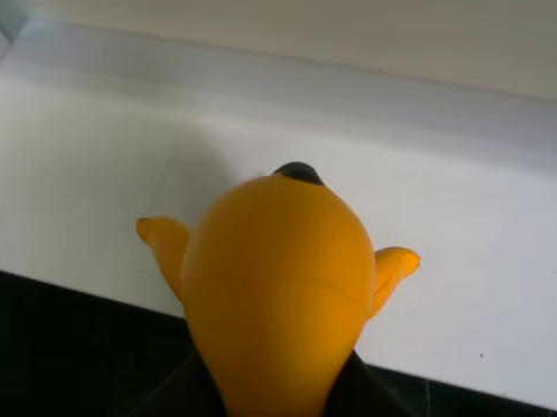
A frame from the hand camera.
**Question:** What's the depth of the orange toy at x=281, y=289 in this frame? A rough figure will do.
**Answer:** about 7 centimeters

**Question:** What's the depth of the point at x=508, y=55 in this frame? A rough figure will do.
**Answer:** about 25 centimeters

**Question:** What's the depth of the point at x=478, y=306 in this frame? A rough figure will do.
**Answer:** about 21 centimeters

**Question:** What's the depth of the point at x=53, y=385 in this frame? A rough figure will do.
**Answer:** about 26 centimeters

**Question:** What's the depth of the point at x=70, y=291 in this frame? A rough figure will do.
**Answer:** about 21 centimeters

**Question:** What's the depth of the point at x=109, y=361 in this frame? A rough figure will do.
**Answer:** about 27 centimeters

